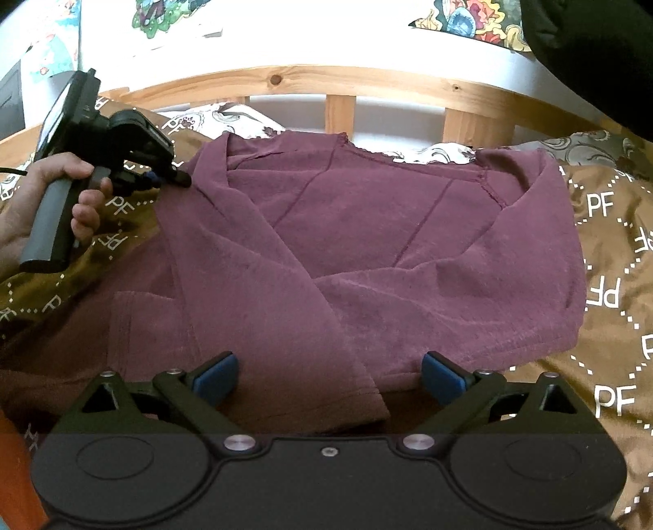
[request] Estimate how far the wooden bed rail at 347,82 lies from the maroon shirt at 367,245 in the physical scene. Use cm.
[reply] 31.5
[request] How far does the wooden bed rail at 347,82 lie from the point of view of this shot in cm?
[reply] 40.4
[request] is the maroon shirt at 367,245 nearer to camera compared to pixel 172,484
Return a boolean.
[reply] false
[request] distance camera pixel 178,354
Use cm.
[reply] 17.9
[request] Could you estimate how far pixel 309,378 is from the camera in cm?
[reply] 15.8
[request] Calculate the distance from pixel 309,378 to pixel 172,484. Use cm.
[reply] 12.1
[request] Could you tell me how far apart pixel 178,354 and pixel 491,362 really are in cm?
[reply] 20.6
